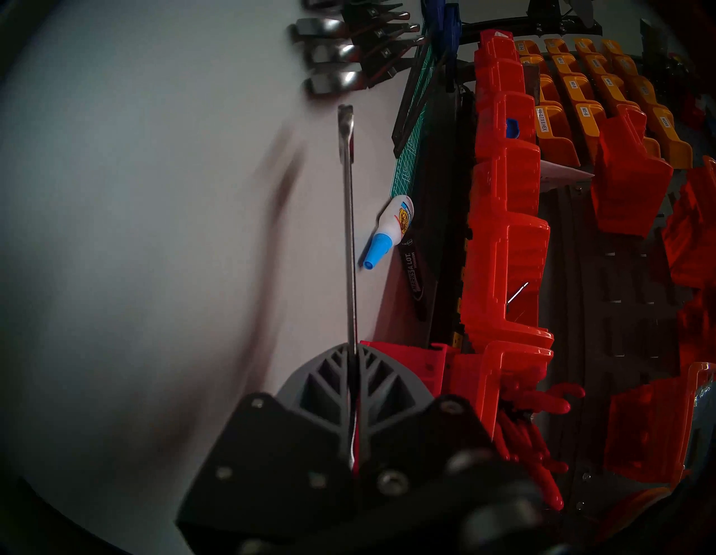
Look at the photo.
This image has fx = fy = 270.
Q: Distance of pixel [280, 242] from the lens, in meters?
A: Around 0.157 m
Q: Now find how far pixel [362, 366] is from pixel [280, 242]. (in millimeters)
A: Around 89 mm
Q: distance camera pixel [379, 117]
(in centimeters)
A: Around 26.6 cm
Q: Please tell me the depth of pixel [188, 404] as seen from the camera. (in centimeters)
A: Around 10.9 cm
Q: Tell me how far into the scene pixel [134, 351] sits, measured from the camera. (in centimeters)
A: Around 9.0 cm
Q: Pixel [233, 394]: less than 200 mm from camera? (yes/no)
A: Yes
